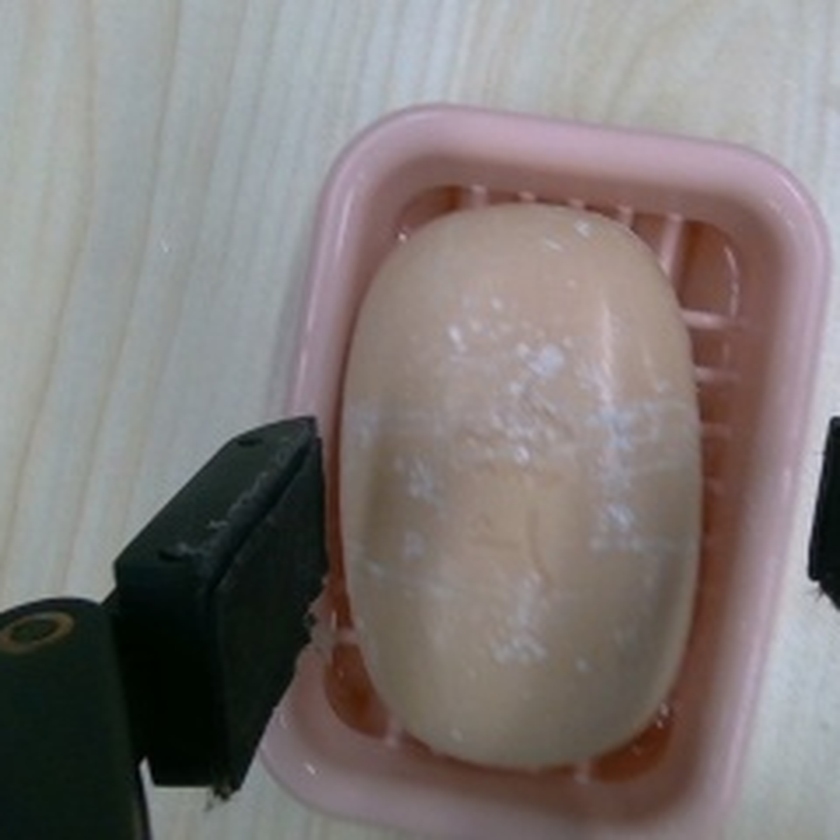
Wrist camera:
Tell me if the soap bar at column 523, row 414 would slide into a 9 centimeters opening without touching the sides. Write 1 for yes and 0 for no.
1
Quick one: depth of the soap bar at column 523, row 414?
roughly 11.2 centimeters
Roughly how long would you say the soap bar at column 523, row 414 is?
roughly 9.0 centimeters
